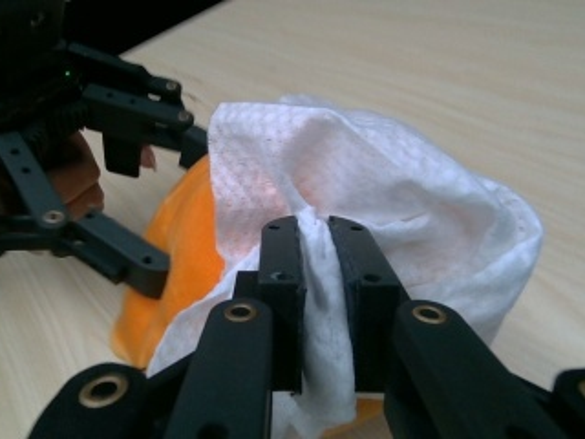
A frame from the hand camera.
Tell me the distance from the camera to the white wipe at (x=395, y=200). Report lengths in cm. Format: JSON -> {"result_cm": 11.1}
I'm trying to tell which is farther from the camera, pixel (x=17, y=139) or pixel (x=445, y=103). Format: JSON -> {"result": "pixel (x=445, y=103)"}
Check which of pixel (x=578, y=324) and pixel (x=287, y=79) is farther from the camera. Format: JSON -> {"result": "pixel (x=287, y=79)"}
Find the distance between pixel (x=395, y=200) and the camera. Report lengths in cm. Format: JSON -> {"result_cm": 11.1}
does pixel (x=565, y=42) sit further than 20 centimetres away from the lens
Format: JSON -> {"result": true}
